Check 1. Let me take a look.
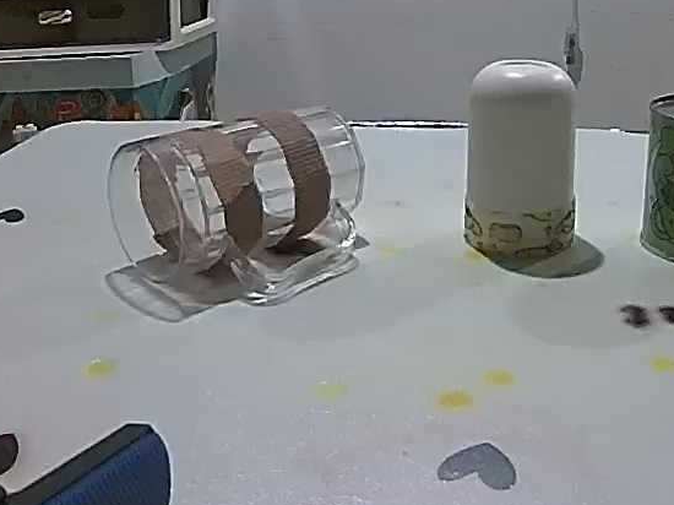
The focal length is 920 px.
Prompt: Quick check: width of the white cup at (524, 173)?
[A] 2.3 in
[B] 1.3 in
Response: [A] 2.3 in

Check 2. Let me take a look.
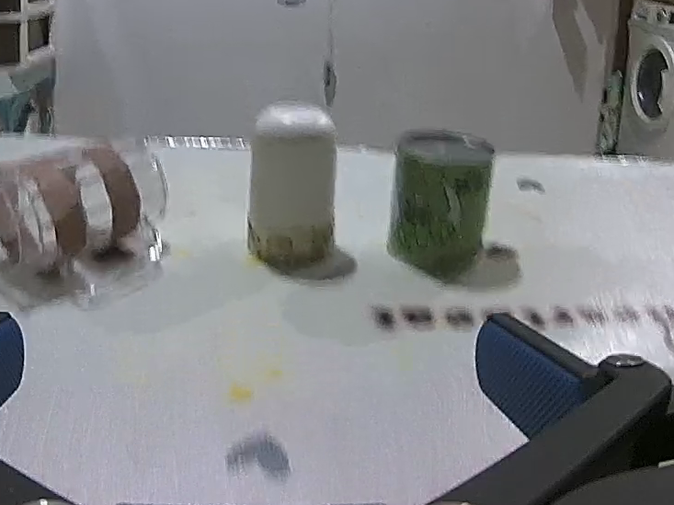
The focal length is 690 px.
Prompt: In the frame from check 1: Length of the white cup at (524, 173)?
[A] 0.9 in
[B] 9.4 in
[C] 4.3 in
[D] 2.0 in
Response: [C] 4.3 in

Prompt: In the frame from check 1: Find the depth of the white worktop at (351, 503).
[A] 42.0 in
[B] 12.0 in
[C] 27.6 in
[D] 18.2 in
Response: [B] 12.0 in

